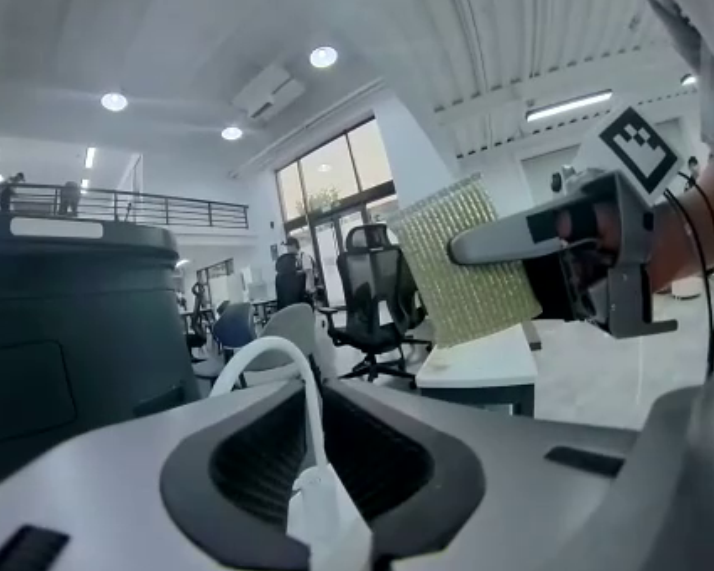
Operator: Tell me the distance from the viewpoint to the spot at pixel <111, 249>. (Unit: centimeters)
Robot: 26
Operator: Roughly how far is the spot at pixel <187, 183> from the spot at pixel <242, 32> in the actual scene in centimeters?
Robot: 372
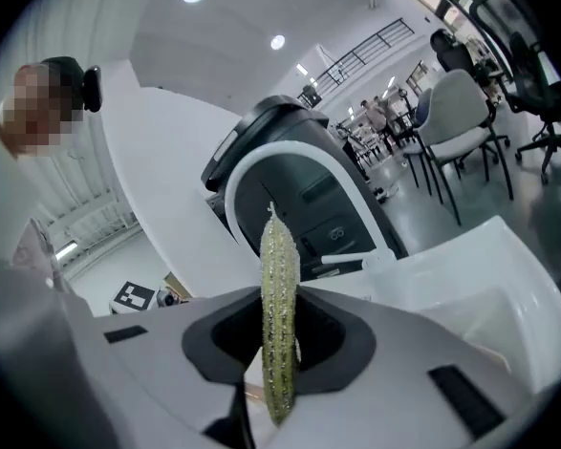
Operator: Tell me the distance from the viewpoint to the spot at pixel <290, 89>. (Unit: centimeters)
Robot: 417
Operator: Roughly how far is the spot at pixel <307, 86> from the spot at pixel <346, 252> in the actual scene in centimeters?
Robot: 632
